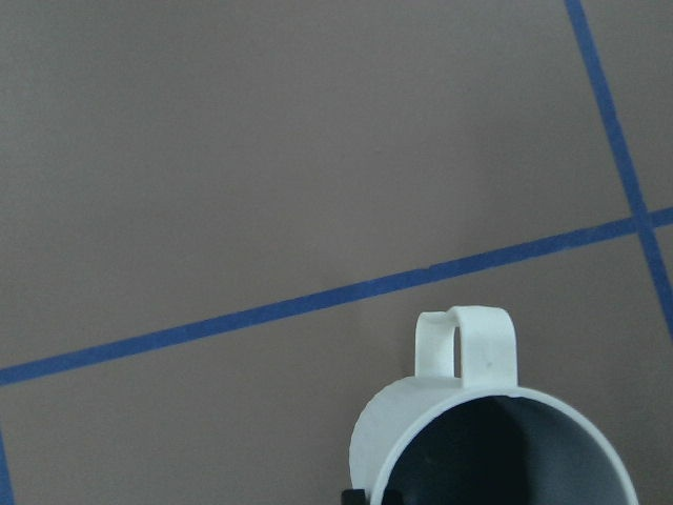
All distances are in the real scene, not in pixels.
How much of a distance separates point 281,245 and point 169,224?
0.070 m

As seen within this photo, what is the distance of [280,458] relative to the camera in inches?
11.37

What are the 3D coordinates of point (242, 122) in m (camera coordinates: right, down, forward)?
(-0.059, -0.083, 0.305)

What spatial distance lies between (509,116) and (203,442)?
27.2cm

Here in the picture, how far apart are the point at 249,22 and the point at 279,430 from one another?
0.254m

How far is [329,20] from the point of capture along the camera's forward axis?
311 mm

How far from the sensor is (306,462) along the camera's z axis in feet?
0.947

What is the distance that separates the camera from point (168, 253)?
0.978 ft

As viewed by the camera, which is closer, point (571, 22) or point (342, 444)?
point (342, 444)

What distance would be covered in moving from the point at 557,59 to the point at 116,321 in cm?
31.9

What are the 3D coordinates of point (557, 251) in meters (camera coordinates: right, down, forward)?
(0.135, -0.002, 0.299)

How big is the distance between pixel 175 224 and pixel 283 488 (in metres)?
0.170

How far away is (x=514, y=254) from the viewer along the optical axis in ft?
0.979

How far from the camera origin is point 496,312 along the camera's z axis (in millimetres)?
190

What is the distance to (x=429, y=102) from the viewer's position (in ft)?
1.006

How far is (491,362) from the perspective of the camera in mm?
181

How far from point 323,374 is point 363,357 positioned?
26mm

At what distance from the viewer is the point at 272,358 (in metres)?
0.293

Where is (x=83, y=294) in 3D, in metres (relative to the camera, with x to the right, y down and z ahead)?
(-0.153, 0.023, 0.296)
